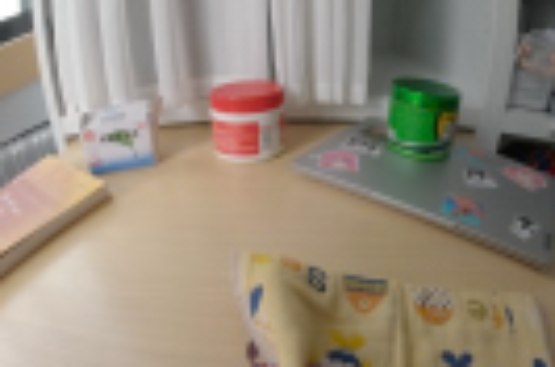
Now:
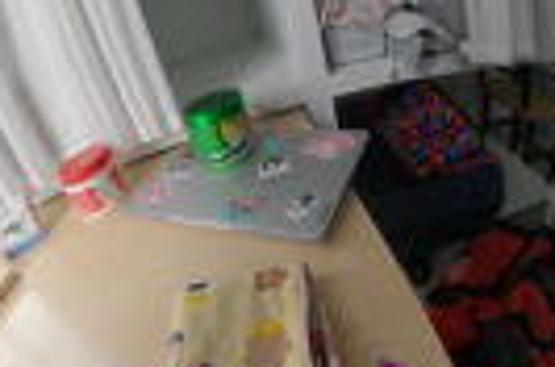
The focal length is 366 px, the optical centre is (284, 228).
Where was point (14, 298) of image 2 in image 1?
[95, 224]
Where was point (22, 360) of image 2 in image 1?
[112, 313]
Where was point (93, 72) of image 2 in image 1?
[295, 3]
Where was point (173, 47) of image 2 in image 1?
hidden
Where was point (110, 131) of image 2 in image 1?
[289, 73]
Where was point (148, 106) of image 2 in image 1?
[340, 65]
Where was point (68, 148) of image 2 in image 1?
[219, 74]
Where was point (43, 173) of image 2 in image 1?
[180, 90]
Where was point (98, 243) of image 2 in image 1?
[251, 193]
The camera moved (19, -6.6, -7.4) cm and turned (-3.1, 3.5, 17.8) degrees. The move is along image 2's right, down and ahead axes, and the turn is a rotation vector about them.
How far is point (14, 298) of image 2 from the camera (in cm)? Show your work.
Same point in image 1: (95, 224)
Lens distortion: too large to triangulate
Depth ≈ 43.0 cm
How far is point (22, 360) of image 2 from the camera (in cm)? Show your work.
Same point in image 1: (112, 313)
Lens distortion: too large to triangulate
Depth ≈ 33.5 cm
